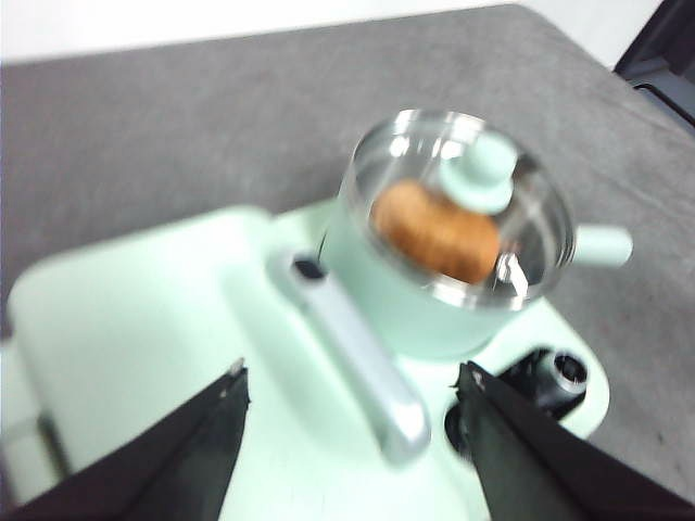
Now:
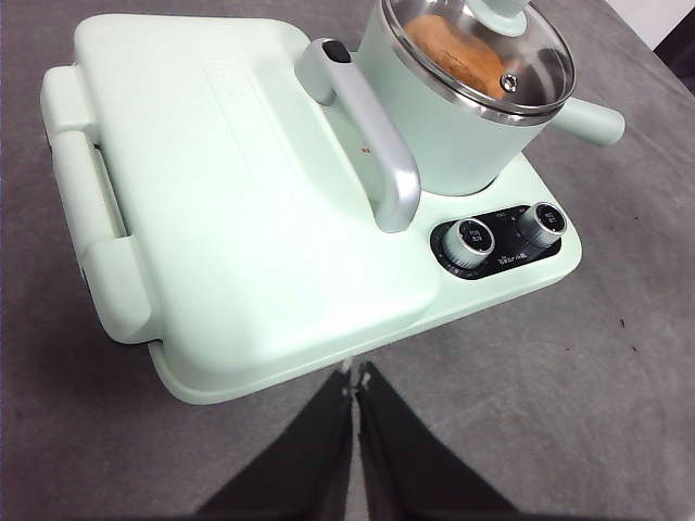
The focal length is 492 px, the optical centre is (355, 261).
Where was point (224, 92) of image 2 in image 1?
[191, 334]
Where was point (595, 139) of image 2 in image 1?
[600, 261]
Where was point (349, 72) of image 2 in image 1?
[327, 296]
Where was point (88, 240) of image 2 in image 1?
out of view
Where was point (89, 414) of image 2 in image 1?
out of view
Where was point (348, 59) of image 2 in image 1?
[322, 272]
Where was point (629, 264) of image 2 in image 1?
[654, 359]
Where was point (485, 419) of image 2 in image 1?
out of view
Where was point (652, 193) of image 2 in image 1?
[660, 261]
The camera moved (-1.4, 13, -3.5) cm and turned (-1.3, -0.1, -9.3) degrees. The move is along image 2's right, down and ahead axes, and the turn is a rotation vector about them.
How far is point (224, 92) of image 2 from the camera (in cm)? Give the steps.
In image 1: (191, 334)
Lens distortion: small
With the camera's turn undone = (191, 334) rotated by (1.3, 0.1, 9.3) degrees = (184, 295)
Shift in y = 295 - 92 = 203 px
Pixels from centre = 295 - 261 = 34 px
Depth = (focal length · move down - pixels from centre · move ahead) / shift = (492 · 13 - 34 · (-3.5)) / 203 = (6396 - (-119)) / 203 = 6515 / 203 = 32.1 cm
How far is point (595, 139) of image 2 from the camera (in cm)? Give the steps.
In image 1: (600, 261)
Lens distortion: small
With the camera's turn undone = (600, 261) rotated by (1.3, 0.1, 9.3) degrees = (599, 290)
Shift in y = 290 - 139 = 151 px
Pixels from centre = 290 - 261 = 29 px
Depth = (focal length · move down - pixels from centre · move ahead) / shift = (492 · 13 - 29 · (-3.5)) / 151 = (6396 - (-101.5)) / 151 = 6497.5 / 151 = 43.0 cm
